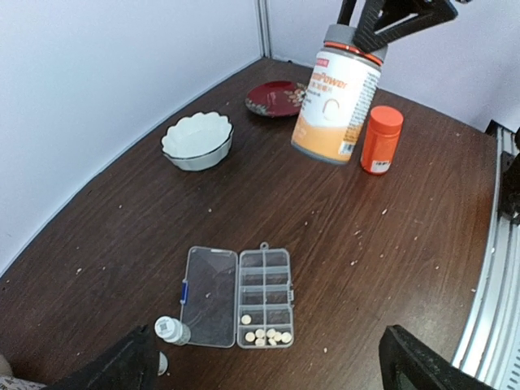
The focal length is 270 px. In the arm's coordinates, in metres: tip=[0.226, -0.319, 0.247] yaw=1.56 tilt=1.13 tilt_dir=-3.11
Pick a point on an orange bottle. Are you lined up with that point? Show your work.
Orange bottle: at (385, 122)
Where the gripper would land if lowered vertically: (285, 380)
Offset right in the image ~ 0.160 m
Offset up in the image ~ 0.308 m
Image right, in the arm's axes = (cos(yaw), sin(yaw)) = (cos(1.56), sin(1.56)) = (0.011, 1.000)
Image up, in the arm's axes = (-sin(yaw), cos(yaw)) = (-1.000, 0.011)
Move = offset right * image right + offset up * image up = 0.160 * (0.011, 1.000) + 0.308 * (-1.000, 0.011) = (-0.306, 0.163) m
New position = tip + move = (0.226, -0.319) + (-0.306, 0.163) = (-0.080, -0.156) m
Length of the move = sqrt((-0.306)**2 + 0.163**2) = 0.347 m
Lined up (within 0.02 m)? 0.347 >= 0.02, so no
